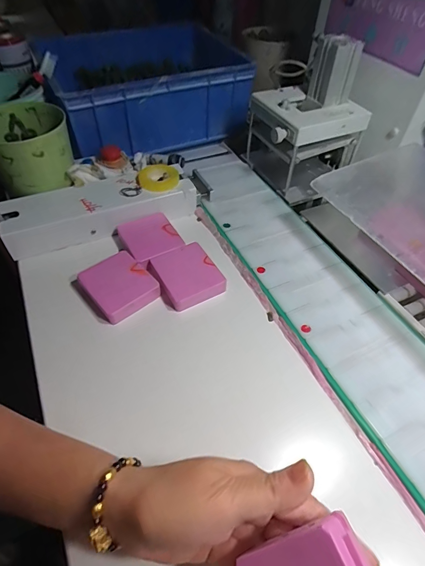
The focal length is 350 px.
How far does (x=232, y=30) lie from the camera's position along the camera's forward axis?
106.2cm

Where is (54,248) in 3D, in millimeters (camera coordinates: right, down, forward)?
(-209, -46, 458)

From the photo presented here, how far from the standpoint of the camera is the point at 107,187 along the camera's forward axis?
1.589 ft

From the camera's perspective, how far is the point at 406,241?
34.5cm

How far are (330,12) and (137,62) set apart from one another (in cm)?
36.8

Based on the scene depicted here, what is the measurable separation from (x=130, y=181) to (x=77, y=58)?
309mm

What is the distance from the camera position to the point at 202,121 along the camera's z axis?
628 mm

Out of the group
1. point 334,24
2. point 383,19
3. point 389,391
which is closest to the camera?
point 389,391

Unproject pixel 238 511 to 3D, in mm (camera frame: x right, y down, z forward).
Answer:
(14, 123, 187)

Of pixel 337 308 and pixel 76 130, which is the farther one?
pixel 76 130

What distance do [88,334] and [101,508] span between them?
0.30m

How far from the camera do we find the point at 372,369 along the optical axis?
35.2cm

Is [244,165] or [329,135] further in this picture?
[244,165]

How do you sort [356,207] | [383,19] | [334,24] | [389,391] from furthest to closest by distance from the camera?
[334,24] → [383,19] → [356,207] → [389,391]

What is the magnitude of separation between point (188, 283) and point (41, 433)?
0.693 feet

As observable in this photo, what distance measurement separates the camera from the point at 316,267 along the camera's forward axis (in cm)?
44.2

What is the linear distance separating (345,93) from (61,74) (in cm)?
44.9

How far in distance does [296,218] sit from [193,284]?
0.666ft

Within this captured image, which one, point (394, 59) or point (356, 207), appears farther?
point (394, 59)

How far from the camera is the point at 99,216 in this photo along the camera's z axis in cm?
45.6

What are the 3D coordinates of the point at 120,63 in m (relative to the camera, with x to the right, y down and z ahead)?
(-0.180, -0.428, 0.676)

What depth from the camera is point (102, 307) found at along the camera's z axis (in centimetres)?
38.3

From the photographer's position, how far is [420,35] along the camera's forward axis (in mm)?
435
